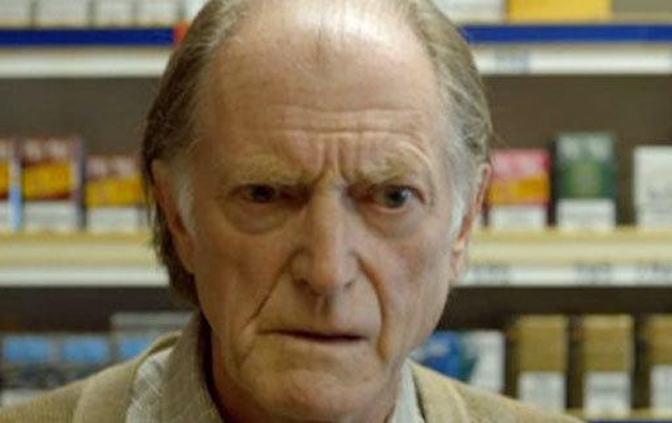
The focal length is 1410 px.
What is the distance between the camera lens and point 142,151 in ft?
4.34

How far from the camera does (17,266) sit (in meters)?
3.01

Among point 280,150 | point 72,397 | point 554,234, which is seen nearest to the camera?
point 280,150

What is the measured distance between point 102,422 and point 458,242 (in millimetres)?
360

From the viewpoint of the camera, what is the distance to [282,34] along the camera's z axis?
1150mm

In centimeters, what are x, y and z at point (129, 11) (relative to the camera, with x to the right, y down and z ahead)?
(-45, -44, 306)

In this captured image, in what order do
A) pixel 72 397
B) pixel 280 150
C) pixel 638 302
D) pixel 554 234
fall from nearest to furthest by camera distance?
pixel 280 150 → pixel 72 397 → pixel 554 234 → pixel 638 302

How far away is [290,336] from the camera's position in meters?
1.14

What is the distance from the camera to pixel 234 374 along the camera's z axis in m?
1.16

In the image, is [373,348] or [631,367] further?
[631,367]

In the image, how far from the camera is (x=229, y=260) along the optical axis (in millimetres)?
1151

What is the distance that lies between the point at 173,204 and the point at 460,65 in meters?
0.28

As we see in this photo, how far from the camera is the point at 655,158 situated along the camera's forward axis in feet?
10.2

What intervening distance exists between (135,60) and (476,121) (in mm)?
1826

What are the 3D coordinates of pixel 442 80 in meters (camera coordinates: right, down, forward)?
(0.09, -0.11, 1.21)

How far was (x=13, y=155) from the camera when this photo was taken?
10.1 feet

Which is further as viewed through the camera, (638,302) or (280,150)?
(638,302)

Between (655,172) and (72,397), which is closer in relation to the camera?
(72,397)

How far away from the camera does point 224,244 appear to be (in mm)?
1151

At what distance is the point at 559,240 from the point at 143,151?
1.81 m

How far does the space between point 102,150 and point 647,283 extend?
56.0 inches

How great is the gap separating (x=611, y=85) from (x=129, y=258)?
4.43 feet

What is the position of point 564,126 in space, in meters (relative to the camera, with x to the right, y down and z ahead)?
(0.58, -0.21, 3.61)
